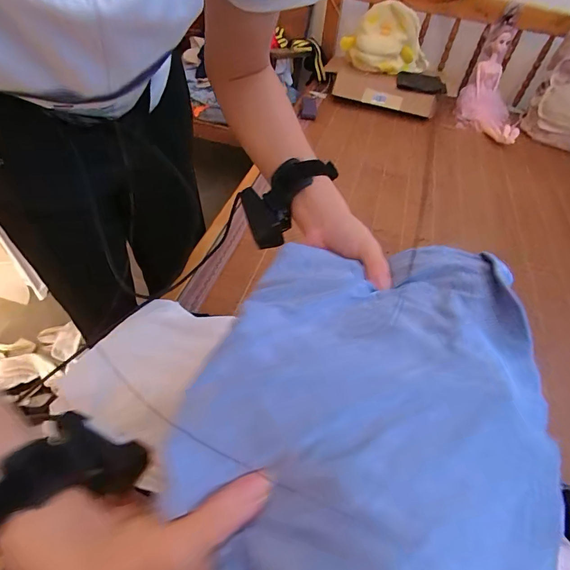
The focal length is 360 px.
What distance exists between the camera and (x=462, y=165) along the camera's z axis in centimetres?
114.9

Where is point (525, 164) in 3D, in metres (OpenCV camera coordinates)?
(0.788, -0.394, 1.177)

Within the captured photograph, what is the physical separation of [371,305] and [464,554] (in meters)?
0.139

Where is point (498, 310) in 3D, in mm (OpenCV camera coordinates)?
(138, 17, 232)

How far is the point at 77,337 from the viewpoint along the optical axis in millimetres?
1020

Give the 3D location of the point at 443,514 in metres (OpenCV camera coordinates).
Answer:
(0.069, 0.100, 0.157)

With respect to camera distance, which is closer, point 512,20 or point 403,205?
point 403,205

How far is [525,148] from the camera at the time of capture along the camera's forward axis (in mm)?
1231

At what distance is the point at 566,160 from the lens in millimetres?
1197

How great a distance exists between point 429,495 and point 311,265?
6.99 inches

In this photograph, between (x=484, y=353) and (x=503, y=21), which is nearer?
(x=484, y=353)

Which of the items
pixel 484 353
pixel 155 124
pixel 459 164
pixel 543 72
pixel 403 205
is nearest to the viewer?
pixel 484 353

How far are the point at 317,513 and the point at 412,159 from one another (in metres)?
1.161

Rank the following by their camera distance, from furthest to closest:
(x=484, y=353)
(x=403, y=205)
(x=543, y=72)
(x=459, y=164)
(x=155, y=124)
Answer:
1. (x=543, y=72)
2. (x=459, y=164)
3. (x=403, y=205)
4. (x=155, y=124)
5. (x=484, y=353)

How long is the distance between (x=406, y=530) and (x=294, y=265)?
7.57 inches

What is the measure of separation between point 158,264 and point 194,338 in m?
0.155

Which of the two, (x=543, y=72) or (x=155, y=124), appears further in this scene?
(x=543, y=72)

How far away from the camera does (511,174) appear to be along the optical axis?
1.116m

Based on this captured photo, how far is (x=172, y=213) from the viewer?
0.570 metres

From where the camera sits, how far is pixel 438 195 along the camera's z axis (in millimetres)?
1005

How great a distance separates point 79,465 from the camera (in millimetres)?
221

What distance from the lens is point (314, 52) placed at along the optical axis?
145.0 centimetres

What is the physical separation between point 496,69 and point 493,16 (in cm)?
18.4
